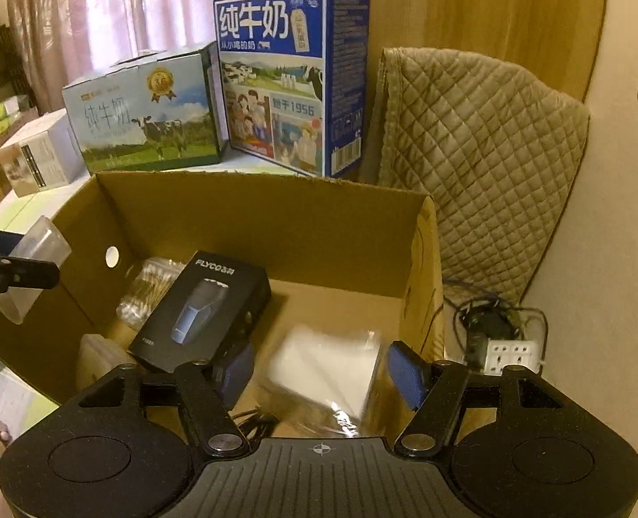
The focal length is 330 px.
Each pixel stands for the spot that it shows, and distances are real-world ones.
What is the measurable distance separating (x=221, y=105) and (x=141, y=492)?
1.889ft

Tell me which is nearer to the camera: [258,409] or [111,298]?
[258,409]

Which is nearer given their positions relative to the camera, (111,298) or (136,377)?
(136,377)

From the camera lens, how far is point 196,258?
310 millimetres

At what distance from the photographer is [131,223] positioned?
327 millimetres

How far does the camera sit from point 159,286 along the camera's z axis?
0.318 meters

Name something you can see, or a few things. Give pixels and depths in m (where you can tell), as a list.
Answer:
- black box [203,312]: 0.267 m
- blurred white packet [327,365]
- quilted chair [476,162]: 0.515 m
- open carton [269,198]: 0.271 m

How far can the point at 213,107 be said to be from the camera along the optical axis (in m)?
0.460

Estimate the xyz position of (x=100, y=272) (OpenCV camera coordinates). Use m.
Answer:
(-0.247, 0.014, 0.313)

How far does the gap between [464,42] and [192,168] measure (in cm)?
50.9

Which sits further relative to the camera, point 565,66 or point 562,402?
point 565,66

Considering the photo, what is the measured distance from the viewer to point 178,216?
0.306m

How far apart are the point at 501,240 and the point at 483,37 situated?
402mm

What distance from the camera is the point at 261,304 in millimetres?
308

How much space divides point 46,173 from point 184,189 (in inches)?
19.65

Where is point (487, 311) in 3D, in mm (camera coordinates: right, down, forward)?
(381, 118, 672)

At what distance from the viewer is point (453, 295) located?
0.713m

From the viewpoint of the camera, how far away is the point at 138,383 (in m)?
0.075
